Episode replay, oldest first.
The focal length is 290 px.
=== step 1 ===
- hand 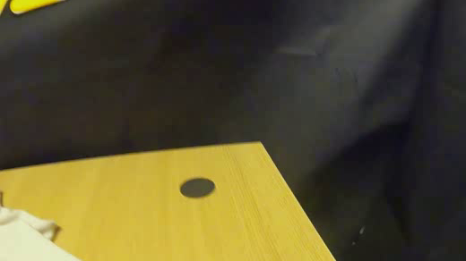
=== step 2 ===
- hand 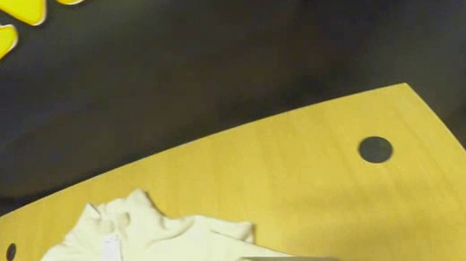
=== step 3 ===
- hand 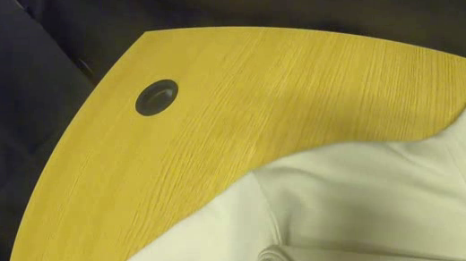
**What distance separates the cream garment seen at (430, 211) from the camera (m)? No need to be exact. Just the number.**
0.16

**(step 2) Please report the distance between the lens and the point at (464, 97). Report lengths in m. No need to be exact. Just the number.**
0.49

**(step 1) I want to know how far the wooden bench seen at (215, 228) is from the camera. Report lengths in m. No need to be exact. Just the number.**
0.33

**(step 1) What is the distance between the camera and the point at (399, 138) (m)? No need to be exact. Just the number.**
0.61

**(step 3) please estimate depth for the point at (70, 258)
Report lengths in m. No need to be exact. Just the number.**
0.25

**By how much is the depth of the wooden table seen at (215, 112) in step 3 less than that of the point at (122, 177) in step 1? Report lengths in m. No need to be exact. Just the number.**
0.17

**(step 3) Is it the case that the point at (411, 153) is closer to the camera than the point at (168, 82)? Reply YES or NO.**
YES

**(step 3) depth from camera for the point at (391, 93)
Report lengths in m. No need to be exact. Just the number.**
0.25

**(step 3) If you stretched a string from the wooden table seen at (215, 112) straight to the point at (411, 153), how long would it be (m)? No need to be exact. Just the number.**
0.19

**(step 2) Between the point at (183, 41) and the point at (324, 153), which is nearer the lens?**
point at (324, 153)

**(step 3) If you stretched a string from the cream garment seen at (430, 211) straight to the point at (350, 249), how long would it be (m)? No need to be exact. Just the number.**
0.07

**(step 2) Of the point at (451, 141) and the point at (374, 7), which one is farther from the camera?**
point at (374, 7)

